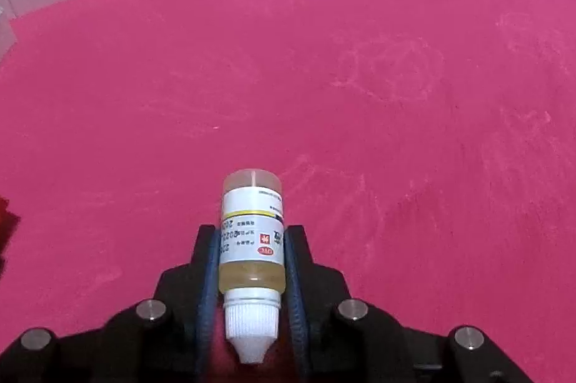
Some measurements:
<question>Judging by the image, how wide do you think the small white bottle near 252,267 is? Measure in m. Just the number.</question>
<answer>0.018</answer>
